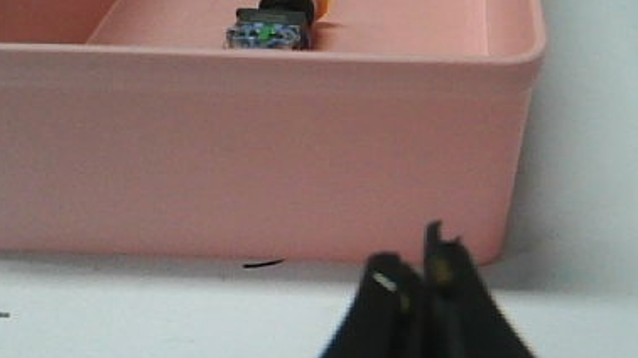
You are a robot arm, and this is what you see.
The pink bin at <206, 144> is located 19 cm from the end effector's fingertips.
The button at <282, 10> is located 32 cm from the end effector's fingertips.
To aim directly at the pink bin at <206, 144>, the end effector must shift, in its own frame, down.
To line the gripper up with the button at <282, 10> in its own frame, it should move 7 cm to the left and 4 cm down.
